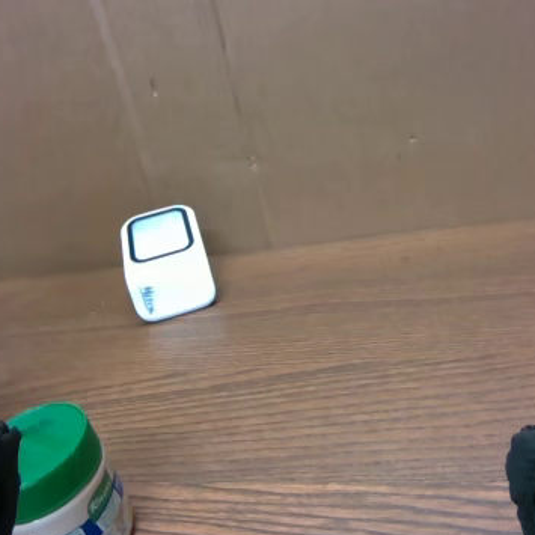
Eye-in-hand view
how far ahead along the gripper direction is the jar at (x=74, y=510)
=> 107 mm
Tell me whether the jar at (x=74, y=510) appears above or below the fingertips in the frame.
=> Below
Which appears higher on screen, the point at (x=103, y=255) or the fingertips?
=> The point at (x=103, y=255)
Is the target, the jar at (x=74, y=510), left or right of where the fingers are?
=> Left
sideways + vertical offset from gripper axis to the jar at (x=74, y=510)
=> Left 107 mm, down 150 mm
